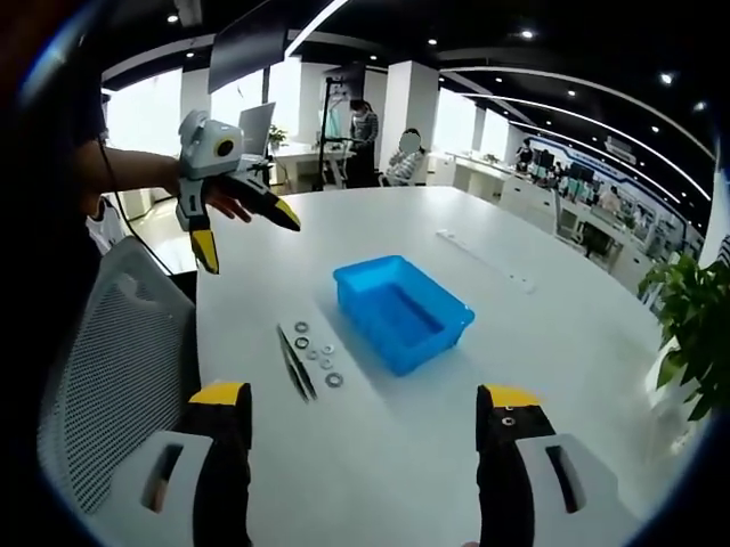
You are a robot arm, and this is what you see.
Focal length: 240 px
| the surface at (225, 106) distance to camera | 2.584 m |
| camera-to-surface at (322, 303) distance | 0.355 m |
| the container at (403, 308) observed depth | 0.359 m |
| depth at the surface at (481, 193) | 3.140 m |
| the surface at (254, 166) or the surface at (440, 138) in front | the surface at (254, 166) |
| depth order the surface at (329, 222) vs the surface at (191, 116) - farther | the surface at (329, 222) |
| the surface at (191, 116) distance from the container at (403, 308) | 0.394 m |
